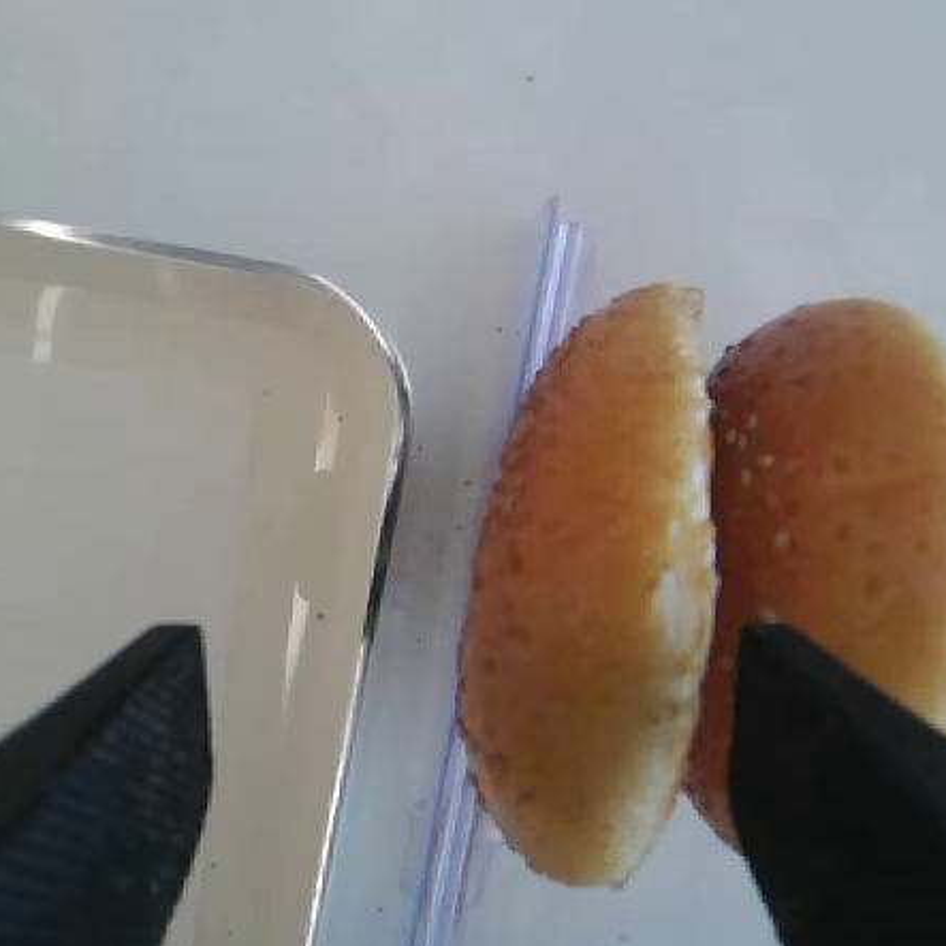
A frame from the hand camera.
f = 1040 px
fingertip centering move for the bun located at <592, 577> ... Right 16 millimeters and up 8 millimeters
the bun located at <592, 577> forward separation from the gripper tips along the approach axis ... 13 millimeters
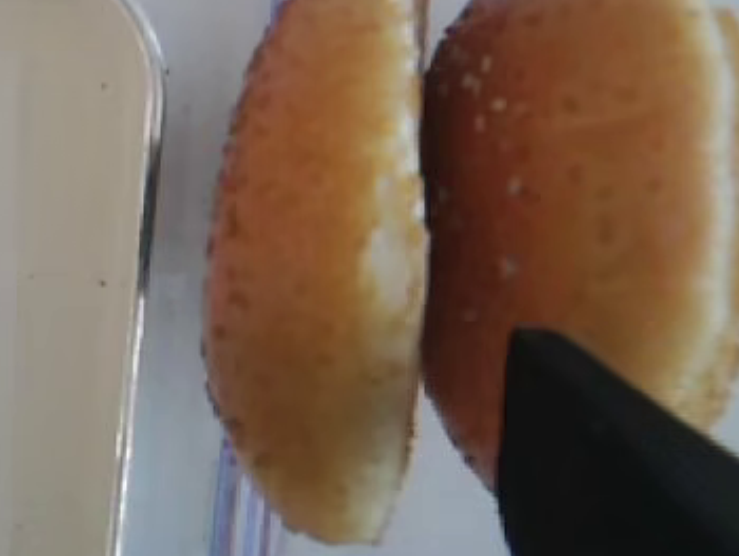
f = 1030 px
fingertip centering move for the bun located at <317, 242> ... Right 10 millimeters and up 16 millimeters
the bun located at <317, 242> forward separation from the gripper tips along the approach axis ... 10 millimeters
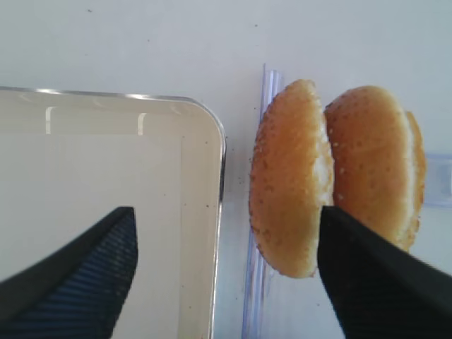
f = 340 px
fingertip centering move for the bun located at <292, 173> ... Right 25 millimeters and up 16 millimeters
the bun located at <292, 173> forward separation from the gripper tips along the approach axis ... 14 millimeters
